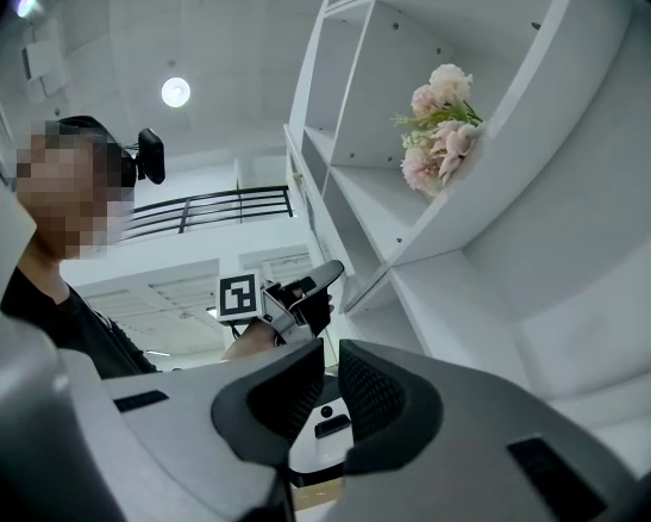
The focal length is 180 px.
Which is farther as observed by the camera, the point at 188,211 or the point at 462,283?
the point at 188,211

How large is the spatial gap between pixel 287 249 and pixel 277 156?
9.536 feet

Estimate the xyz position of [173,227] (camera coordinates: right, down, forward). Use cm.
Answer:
(-226.9, -46.9, 217.6)

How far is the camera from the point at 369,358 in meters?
0.081

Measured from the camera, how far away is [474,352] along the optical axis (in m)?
0.242

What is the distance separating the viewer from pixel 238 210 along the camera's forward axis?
2609 mm

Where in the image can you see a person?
(58, 290)

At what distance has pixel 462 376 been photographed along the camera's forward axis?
55mm

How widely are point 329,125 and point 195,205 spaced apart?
286.5 centimetres

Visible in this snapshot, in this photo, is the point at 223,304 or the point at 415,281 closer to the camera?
the point at 223,304

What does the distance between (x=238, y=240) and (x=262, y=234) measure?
0.977ft

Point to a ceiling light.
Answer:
[176, 91]

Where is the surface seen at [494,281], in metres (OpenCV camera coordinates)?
(0.394, 0.055, 0.324)

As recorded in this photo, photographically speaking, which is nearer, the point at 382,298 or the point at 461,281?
the point at 461,281

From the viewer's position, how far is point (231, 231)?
6.784 ft

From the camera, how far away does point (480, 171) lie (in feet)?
0.451

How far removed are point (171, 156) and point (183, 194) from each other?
3.694 feet

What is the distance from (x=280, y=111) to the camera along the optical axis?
3013mm

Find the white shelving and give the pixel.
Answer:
[506, 218]

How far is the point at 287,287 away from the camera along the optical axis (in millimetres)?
254
